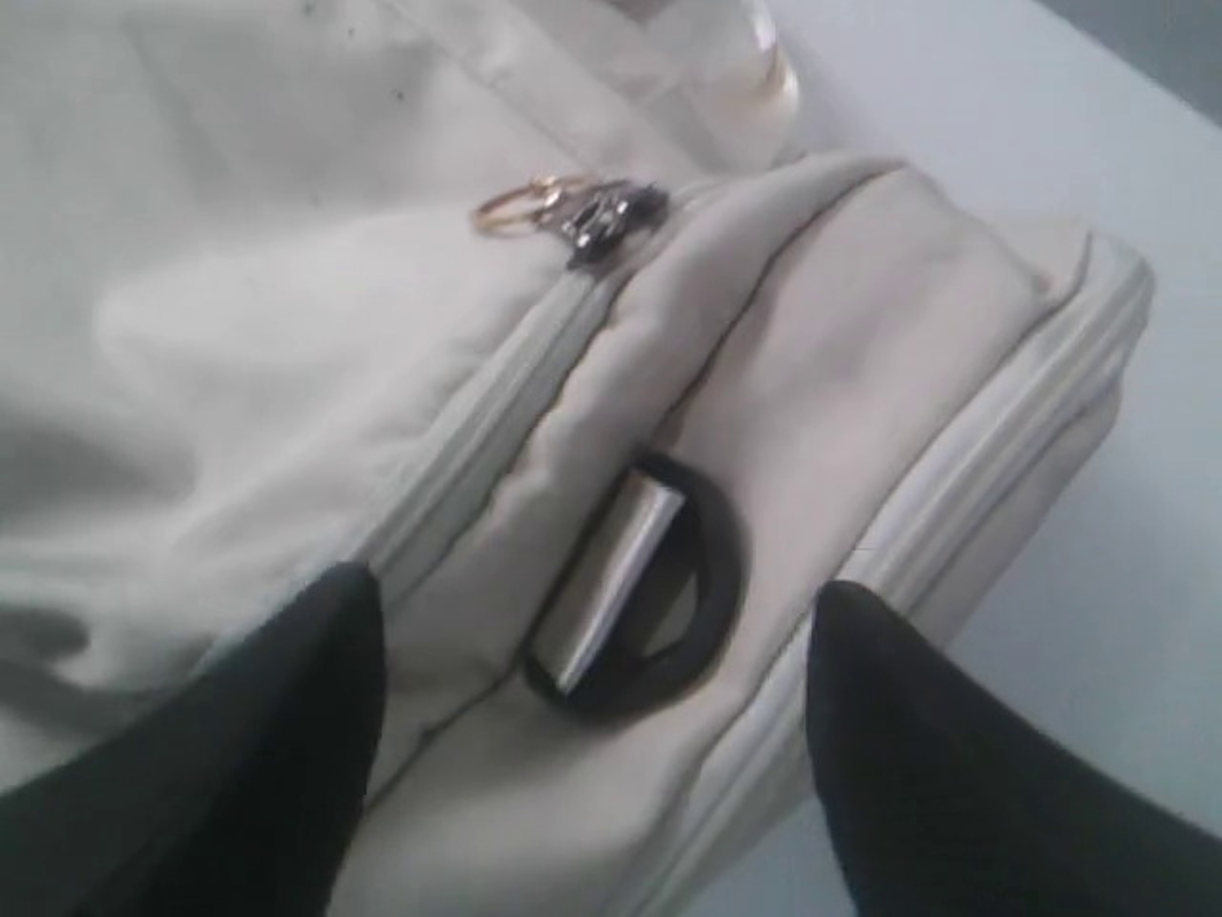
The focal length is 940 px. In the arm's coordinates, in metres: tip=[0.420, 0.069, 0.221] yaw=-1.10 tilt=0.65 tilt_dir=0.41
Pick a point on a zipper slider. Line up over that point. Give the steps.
Zipper slider: at (587, 211)
Spot straight below the gripper: (588, 671)
Offset right in the picture ~ -0.002 m
Offset up in the picture ~ 0.080 m
Picture right, in the arm's axes = (cos(yaw), sin(yaw)) = (cos(-1.10), sin(-1.10)) = (0.454, -0.891)
Picture up, in the arm's axes = (-sin(yaw), cos(yaw)) = (0.891, 0.454)
Move = offset right * picture right + offset up * picture up = -0.002 * (0.454, -0.891) + 0.080 * (0.891, 0.454) = (0.070, 0.038) m
New position = tip + move = (0.420, 0.069) + (0.070, 0.038) = (0.490, 0.107) m
Distance to move = sqrt(0.070**2 + 0.038**2) = 0.080 m
Lined up already (within 0.02 m)? 0.080 >= 0.02, so no
